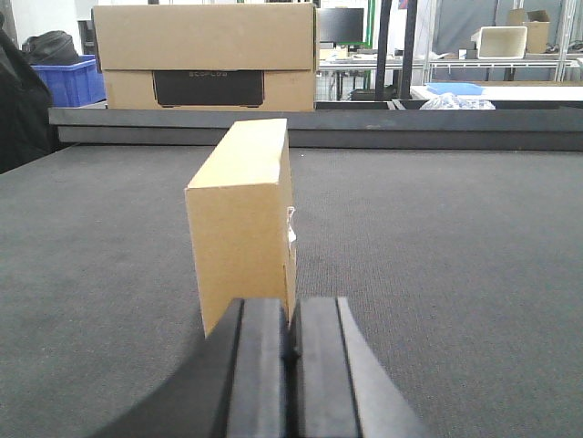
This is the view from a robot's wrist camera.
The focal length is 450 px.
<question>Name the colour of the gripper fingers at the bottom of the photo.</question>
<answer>Dark grey or black.</answer>
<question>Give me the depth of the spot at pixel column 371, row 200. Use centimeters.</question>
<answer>Around 66.0 cm.</answer>
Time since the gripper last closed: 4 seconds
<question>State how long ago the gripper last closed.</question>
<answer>The gripper last closed 4 seconds ago.</answer>
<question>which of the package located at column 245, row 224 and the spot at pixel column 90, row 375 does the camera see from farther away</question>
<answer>The spot at pixel column 90, row 375.</answer>
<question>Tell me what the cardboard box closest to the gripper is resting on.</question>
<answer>It is resting on a dark, flat surface.</answer>
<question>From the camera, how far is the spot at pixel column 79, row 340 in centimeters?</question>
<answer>Around 36.3 cm.</answer>
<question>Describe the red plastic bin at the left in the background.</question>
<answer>The plastic bin at the left in the background is blue, not red.</answer>
